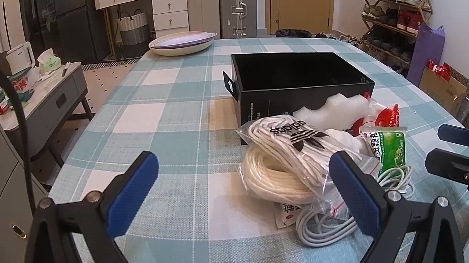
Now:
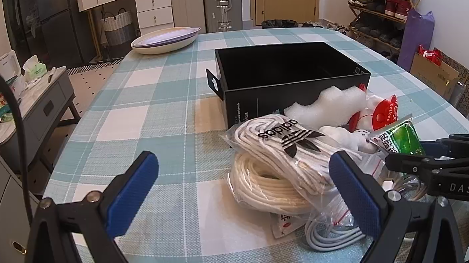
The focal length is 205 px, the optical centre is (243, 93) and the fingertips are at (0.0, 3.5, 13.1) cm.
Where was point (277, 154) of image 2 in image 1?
[286, 148]
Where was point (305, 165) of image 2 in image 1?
[311, 159]
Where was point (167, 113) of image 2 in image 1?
[183, 110]
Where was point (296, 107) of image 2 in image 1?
[305, 110]
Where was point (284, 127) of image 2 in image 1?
[293, 126]
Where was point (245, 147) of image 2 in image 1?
[257, 141]
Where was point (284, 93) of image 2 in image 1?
[294, 96]
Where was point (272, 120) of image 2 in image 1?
[282, 120]
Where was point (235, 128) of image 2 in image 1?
[249, 124]
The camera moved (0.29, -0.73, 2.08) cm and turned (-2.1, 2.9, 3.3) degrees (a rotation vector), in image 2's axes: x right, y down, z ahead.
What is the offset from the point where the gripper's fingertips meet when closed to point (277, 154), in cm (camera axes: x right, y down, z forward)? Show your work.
In image 1: (286, 148)
Lens distortion: small
With the camera's turn undone = (286, 148) rotated by (2.1, -2.9, -3.3) degrees = (278, 137)
Parallax in y = 137 − 154 = -17 px
Pixels from centre = 137 − 93 = 44 px
Depth = (focal length × move down − pixels from centre × move ahead) / parallax = (205 × (-0.73) − 44 × 2.08) / (-17) = (-149.65 − 91.52) / (-17) = -241.17 / (-17) = 14.2 cm
Right of the camera ≈ 2.4 cm
Down from the camera ≈ 4.4 cm
From the fingertips = (right, down, depth) − fingertips = (2.4, 4.4, 14.2) − (0.0, 3.5, 13.1) = (2.4, 0.9, 1.1) cm
Between the fingers? maybe
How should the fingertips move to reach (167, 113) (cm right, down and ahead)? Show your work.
In image 1: (183, 110)
Lens distortion: small
With the camera's turn undone = (183, 110) rotated by (2.1, -2.9, -3.3) degrees = (173, 106)
Parallax in y = 106 − 113 = -7 px, too small to triangulate
Depth ≈ 28.2 cm
Right of the camera ≈ -11.1 cm
Down from the camera ≈ 2.9 cm
From the fingertips = (right, down, depth) − fingertips = (-11.1, 2.9, 28.2) − (0.0, 3.5, 13.1) = (-11.1, -0.6, 15.1) cm
Between the fingers? no
